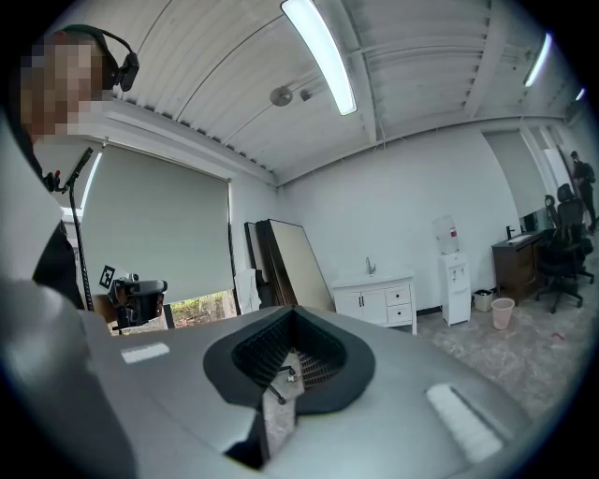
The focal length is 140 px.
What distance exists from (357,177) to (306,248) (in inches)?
59.34

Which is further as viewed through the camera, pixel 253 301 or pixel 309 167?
pixel 309 167

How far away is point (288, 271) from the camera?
170.4cm

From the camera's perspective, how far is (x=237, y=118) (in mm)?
1379

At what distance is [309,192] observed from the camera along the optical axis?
2653mm

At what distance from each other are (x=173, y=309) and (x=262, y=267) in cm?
140.8

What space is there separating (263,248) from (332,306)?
150.1cm

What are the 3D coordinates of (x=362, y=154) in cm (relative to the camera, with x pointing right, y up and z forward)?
(116.3, 143.8, 216.2)

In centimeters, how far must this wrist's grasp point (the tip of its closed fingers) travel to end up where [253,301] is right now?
147.3

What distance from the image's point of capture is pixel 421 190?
1.673 m

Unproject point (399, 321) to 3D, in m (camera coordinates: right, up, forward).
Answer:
(1.246, -1.042, 1.340)

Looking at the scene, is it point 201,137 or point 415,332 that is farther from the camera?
point 201,137

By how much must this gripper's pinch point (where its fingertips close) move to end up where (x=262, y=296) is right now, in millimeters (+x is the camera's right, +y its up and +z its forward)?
(-348, -570, 1265)

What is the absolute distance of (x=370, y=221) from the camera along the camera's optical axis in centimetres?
206.7

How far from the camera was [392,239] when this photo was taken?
6.164 feet

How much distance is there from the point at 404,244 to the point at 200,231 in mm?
2839

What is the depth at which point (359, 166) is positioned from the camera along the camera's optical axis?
2.186 metres

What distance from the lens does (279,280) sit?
172.9cm

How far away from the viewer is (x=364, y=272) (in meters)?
2.054

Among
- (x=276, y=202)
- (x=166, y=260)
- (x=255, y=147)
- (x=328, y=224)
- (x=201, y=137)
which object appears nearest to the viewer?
(x=166, y=260)

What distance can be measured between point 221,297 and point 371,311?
227.4cm

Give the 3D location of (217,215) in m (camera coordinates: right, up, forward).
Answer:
(-1.149, 0.295, 1.879)

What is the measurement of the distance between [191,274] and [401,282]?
8.046 ft

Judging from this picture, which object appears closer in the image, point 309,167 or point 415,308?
point 415,308

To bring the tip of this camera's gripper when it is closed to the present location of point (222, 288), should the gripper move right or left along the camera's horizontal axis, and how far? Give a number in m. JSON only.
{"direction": "left", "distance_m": 0.991}

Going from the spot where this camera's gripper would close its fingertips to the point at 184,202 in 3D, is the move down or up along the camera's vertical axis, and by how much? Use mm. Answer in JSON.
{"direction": "up", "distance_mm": 473}

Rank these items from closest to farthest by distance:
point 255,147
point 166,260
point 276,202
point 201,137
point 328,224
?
point 166,260 < point 201,137 < point 255,147 < point 328,224 < point 276,202
